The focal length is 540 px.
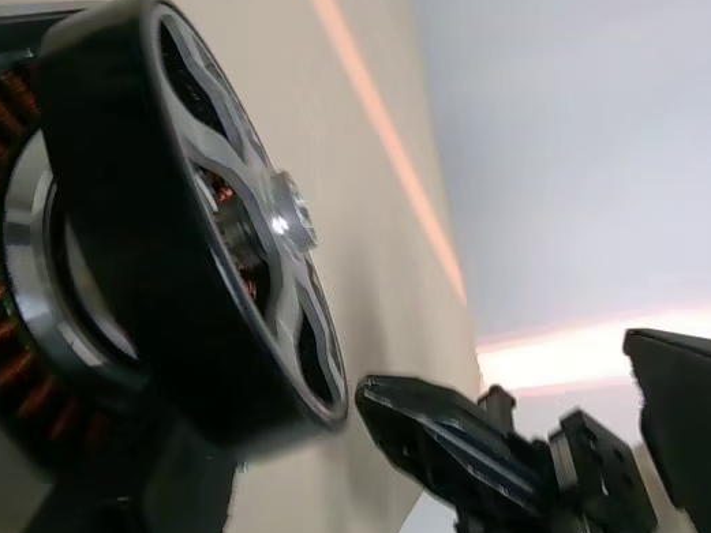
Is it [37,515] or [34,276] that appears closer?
[37,515]

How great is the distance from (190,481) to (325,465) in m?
0.136

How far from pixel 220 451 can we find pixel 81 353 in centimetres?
3.0

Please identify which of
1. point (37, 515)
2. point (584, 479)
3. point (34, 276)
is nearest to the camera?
point (37, 515)

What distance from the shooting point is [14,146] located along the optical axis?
0.276ft

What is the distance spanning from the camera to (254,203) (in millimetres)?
93

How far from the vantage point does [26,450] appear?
0.278 ft

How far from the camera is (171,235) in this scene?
2.41 inches

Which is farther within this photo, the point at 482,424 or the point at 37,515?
the point at 482,424

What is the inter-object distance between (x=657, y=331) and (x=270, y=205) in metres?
0.075

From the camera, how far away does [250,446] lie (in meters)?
0.073

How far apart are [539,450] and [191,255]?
157 mm

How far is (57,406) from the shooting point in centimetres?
8.6

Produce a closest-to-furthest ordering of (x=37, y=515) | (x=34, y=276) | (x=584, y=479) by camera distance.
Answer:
(x=37, y=515) < (x=34, y=276) < (x=584, y=479)

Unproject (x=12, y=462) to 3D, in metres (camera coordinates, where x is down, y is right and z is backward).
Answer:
(0.030, -0.053, -0.083)

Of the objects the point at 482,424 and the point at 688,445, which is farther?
the point at 482,424

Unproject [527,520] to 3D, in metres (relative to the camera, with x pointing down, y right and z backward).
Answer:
(0.083, 0.056, -0.168)

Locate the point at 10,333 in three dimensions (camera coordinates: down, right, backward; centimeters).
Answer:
(1.0, -5.2, -8.2)

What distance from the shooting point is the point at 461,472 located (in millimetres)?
164

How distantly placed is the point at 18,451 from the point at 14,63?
60 millimetres

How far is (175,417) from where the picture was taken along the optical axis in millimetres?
69

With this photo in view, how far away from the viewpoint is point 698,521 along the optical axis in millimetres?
77

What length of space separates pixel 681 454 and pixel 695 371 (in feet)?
0.046
